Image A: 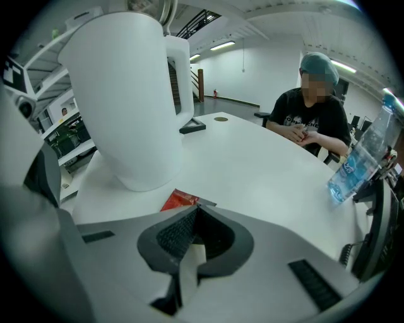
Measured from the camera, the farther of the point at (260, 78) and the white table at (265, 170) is the point at (260, 78).
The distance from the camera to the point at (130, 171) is 0.12 m.
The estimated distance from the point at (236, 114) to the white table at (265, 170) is 3.04 m.
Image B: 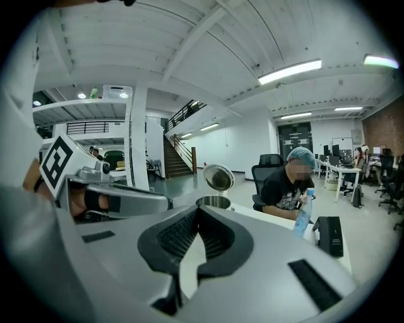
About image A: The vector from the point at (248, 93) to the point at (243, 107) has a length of 0.58 m.
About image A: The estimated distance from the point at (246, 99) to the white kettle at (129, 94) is 4.22 m.
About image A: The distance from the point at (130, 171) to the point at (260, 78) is 4.04 m.
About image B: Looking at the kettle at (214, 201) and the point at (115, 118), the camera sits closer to the kettle at (214, 201).
